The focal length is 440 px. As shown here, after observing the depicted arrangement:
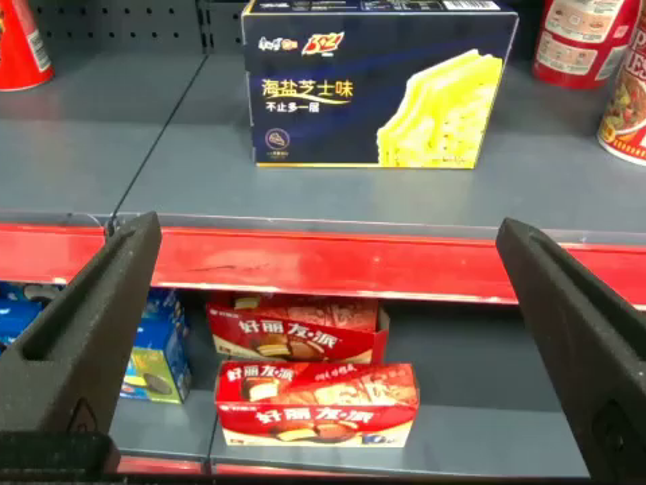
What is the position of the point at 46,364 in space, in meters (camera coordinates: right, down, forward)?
(-0.047, 0.021, 0.072)

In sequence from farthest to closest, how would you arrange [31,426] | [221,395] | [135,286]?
[221,395] > [135,286] > [31,426]

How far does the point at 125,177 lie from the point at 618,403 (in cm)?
32.3

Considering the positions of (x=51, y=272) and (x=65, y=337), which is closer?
(x=65, y=337)

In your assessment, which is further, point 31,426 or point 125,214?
point 125,214

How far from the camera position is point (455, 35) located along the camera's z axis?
0.915ft

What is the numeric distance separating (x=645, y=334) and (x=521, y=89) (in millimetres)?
417

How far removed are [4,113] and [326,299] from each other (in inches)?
16.43

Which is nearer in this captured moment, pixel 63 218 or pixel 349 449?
pixel 63 218

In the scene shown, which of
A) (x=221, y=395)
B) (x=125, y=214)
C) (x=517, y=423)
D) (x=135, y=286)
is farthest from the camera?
(x=517, y=423)

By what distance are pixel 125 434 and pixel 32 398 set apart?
0.606 m

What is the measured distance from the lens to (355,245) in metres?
0.290

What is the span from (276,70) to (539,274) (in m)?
0.241

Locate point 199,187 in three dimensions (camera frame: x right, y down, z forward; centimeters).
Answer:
(-9.0, -4.0, 31.5)

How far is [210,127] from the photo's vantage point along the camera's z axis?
1.249 ft

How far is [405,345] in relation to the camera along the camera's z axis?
0.682 meters

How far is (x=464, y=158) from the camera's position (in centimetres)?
33.1

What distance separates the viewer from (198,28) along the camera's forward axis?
491 millimetres

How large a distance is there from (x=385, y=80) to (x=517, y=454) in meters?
0.525

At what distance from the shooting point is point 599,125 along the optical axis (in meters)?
0.387

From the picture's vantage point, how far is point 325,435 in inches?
21.88

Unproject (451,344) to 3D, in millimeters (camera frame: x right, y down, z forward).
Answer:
(198, 157, 687)

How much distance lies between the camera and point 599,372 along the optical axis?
0.085 metres
